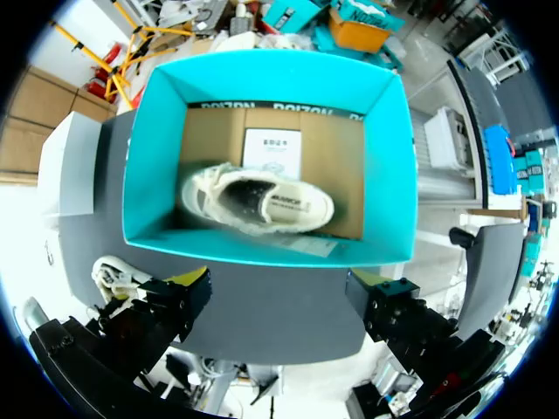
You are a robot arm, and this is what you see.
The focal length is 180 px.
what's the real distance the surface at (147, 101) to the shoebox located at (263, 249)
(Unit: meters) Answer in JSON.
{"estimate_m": 0.291}
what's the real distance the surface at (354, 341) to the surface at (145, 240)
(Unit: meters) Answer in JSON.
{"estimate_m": 0.507}
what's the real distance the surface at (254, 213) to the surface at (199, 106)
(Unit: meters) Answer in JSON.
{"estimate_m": 0.270}
